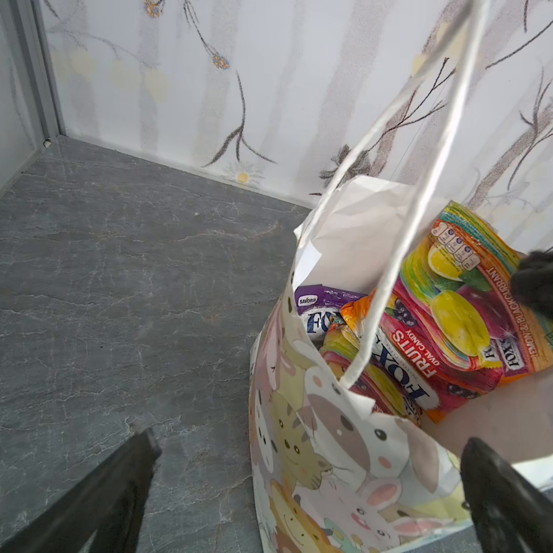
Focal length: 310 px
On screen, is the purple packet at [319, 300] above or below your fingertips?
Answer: Above
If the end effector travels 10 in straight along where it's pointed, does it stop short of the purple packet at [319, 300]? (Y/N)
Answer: N
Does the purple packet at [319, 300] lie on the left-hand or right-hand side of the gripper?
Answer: Right
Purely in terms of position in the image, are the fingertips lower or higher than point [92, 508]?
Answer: Higher
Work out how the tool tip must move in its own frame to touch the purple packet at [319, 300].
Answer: 0.6 in right / 2.4 in down / 7.3 in forward
